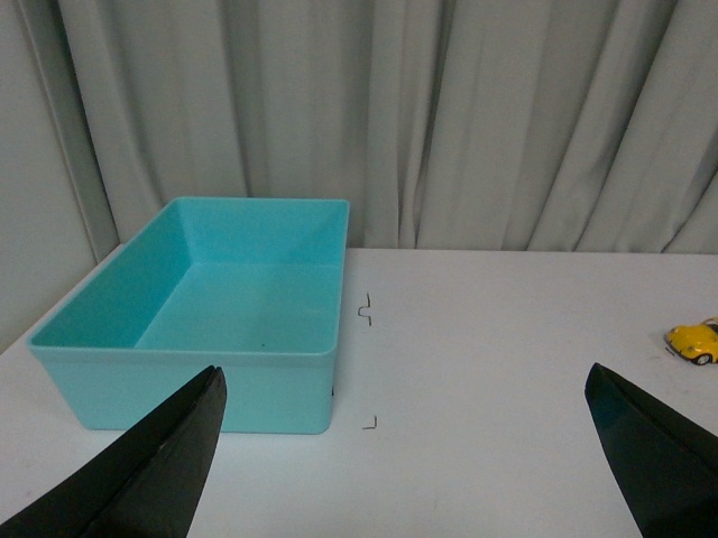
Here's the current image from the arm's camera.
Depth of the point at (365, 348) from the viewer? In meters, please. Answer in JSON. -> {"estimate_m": 0.501}
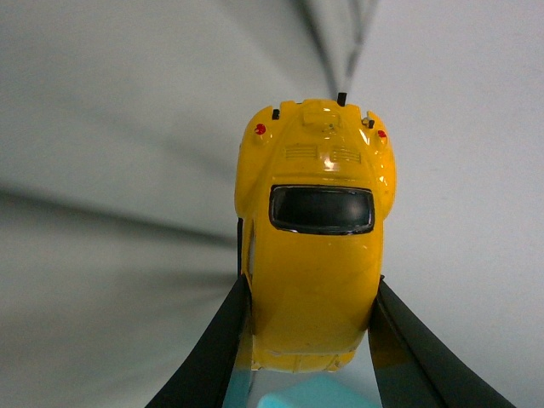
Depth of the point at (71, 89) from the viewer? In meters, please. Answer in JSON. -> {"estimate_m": 0.122}
